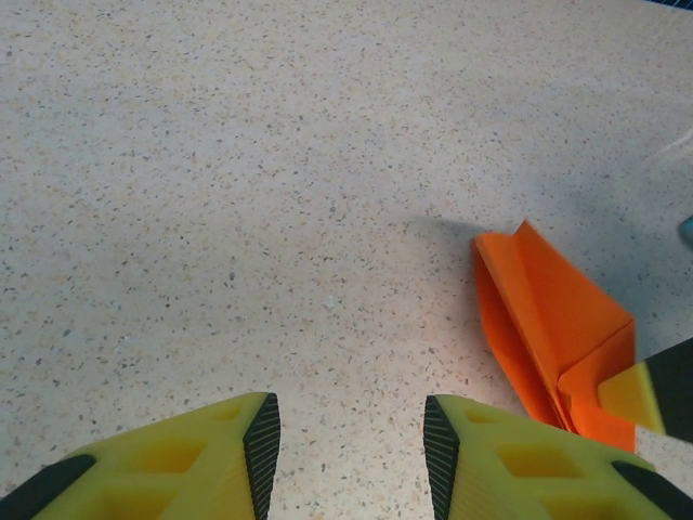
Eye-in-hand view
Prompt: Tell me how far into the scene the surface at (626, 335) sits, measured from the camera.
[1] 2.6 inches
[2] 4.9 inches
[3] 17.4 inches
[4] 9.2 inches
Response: 4

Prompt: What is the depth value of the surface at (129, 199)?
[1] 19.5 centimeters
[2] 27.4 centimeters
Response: 2

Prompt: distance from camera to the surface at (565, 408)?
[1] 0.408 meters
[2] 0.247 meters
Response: 2

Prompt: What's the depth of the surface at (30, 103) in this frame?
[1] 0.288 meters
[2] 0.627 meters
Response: 1

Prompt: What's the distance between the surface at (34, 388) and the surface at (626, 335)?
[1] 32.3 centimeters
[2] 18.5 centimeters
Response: 1

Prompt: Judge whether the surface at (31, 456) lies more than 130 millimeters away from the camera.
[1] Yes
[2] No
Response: 1

